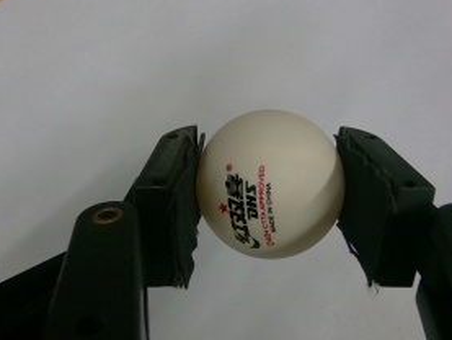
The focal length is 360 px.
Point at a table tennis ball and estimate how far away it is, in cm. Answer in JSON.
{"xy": [270, 174], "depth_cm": 8.1}
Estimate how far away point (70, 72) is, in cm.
22.0
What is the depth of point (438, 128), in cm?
23.1
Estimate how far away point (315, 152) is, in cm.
8.8
